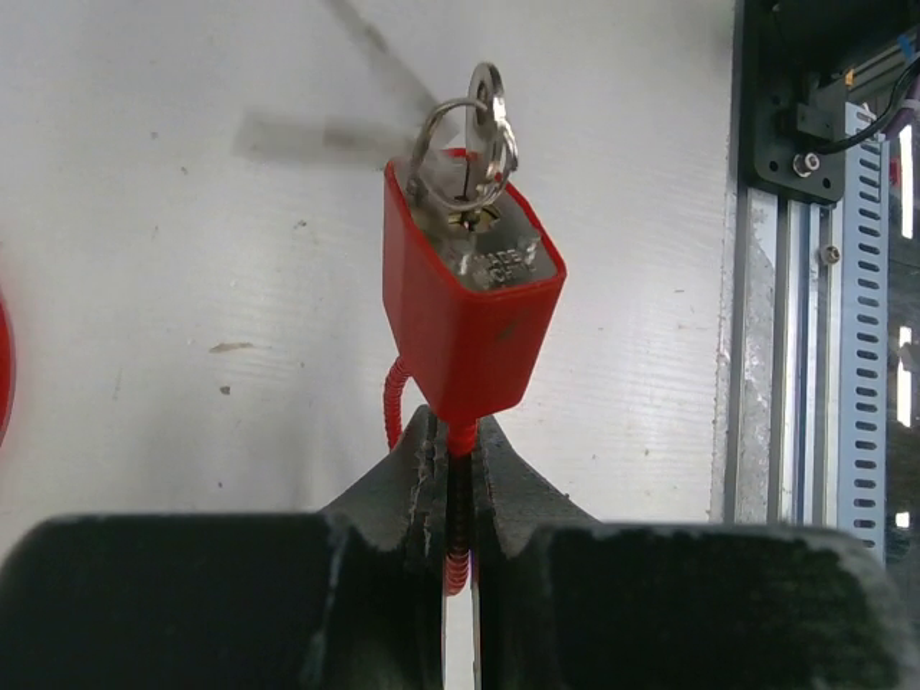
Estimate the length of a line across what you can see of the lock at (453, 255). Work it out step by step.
Real size ≈ 2.6 cm
Edge pixels: (385, 282), (540, 222)
Size in the image = √((540 - 385)² + (282 - 222)²) = 166 px
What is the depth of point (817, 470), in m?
0.309
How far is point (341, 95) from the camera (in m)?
0.239
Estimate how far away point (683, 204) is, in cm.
29.3
